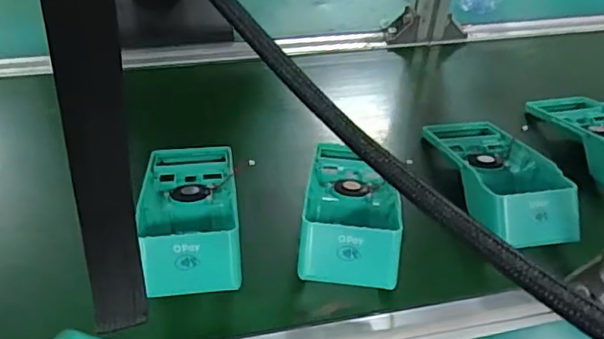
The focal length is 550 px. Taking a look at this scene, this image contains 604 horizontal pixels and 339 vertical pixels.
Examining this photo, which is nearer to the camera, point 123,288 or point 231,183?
point 123,288

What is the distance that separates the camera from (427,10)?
2.431ft

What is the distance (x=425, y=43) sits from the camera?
2.559ft

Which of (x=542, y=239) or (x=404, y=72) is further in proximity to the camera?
(x=404, y=72)

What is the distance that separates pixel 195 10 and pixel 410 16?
32.2 cm

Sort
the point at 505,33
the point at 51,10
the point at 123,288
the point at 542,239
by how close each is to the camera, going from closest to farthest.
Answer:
1. the point at 51,10
2. the point at 123,288
3. the point at 542,239
4. the point at 505,33

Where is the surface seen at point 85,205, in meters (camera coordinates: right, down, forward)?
(-0.099, 0.016, 0.251)

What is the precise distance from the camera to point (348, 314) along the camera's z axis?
0.43 meters

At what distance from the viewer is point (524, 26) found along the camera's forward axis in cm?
81.3

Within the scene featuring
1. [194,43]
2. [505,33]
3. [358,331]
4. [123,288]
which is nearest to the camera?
[123,288]

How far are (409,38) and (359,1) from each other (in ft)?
0.41

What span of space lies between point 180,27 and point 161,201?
1.387ft

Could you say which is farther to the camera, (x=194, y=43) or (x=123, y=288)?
(x=194, y=43)

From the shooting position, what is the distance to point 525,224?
46.8 centimetres

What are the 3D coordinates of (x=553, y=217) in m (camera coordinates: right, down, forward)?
(0.214, 0.041, 0.469)

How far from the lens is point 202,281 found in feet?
1.36

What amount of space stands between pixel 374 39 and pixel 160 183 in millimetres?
397

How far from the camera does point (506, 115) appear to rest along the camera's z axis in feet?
2.33

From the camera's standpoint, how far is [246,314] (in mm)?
441

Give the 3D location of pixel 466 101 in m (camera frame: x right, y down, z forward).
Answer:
(0.217, -0.089, 0.724)

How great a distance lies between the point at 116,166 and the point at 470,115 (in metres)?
0.56

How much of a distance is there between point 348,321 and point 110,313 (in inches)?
8.20

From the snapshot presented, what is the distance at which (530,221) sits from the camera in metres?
0.47
